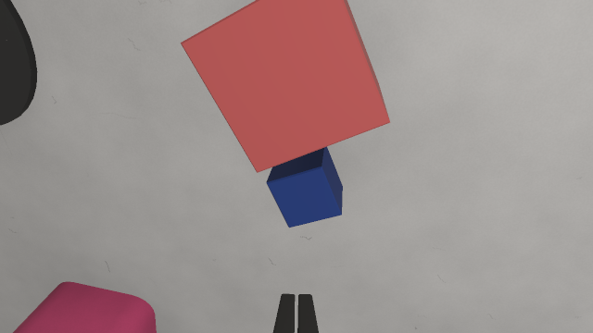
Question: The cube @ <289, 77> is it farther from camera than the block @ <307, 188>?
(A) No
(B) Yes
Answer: (A) No

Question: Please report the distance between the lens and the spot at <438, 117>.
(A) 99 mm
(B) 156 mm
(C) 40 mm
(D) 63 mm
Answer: (B) 156 mm

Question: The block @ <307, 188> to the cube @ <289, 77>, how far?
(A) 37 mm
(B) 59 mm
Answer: (B) 59 mm

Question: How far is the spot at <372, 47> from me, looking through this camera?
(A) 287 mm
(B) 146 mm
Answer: (B) 146 mm

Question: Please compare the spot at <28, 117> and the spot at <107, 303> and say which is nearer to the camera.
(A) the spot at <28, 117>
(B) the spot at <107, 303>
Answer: (A) the spot at <28, 117>

